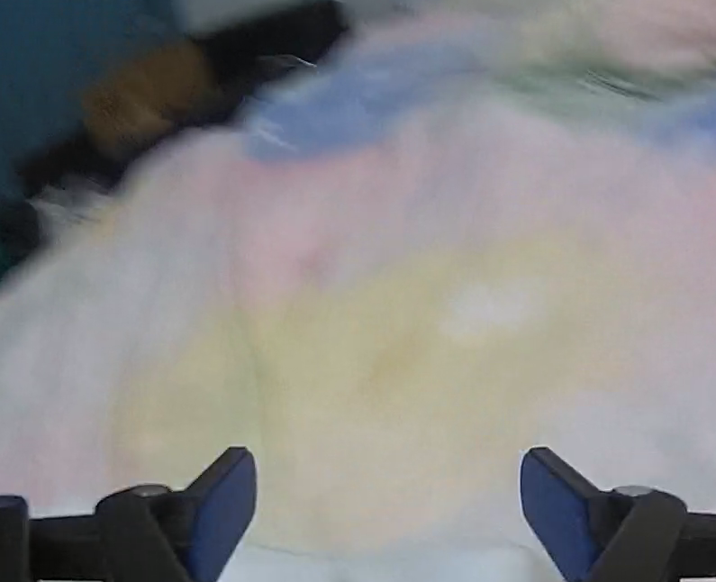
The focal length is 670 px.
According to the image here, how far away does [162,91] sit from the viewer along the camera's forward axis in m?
1.492

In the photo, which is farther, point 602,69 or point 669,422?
point 602,69

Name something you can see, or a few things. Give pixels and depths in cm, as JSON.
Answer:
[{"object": "pastel blanket", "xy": [466, 249], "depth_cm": 42.6}]

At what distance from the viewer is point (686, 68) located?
55.4 centimetres

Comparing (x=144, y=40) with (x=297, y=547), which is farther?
(x=144, y=40)

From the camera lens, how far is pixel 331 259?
0.459 m

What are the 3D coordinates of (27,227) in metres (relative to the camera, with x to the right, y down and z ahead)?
(-0.630, -0.123, 1.160)

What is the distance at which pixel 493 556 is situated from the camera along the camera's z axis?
238 mm

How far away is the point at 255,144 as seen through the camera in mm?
698

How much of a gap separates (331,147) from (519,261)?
30.3cm

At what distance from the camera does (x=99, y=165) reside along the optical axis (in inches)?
64.47

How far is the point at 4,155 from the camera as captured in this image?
151.3 centimetres

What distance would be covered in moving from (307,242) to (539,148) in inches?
7.77

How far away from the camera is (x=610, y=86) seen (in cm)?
58.2

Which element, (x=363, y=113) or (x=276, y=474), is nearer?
(x=276, y=474)

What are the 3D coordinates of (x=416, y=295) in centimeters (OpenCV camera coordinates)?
(3.5, 0.3, 40.2)

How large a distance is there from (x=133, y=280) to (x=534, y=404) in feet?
1.112

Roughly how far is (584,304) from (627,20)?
0.379m
